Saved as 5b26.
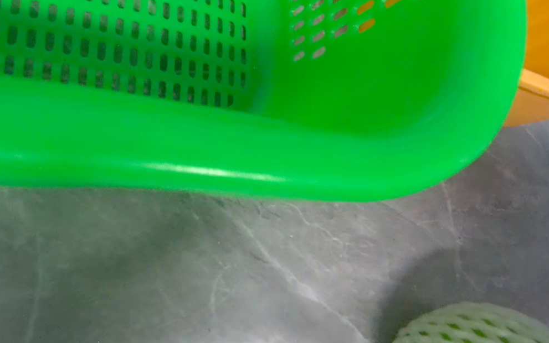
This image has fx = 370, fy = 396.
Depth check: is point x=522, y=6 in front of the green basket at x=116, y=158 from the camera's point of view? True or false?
false
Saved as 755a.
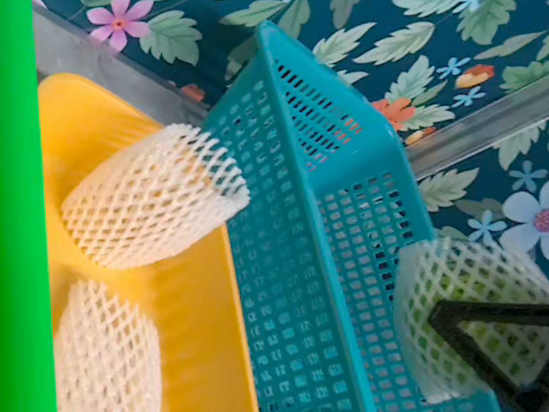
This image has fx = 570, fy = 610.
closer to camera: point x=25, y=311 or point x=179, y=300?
point x=25, y=311
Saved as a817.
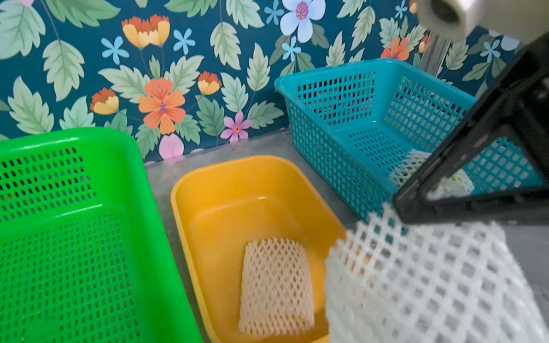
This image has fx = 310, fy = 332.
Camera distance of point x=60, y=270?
13.4 inches
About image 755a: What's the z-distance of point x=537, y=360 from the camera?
13.5 inches
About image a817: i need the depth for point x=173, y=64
18.7 inches
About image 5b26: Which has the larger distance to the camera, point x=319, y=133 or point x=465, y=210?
point x=465, y=210
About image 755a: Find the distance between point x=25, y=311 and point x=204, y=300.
7.6 inches
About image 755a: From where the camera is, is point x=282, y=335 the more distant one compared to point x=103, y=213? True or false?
true
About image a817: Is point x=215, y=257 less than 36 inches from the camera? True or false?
true
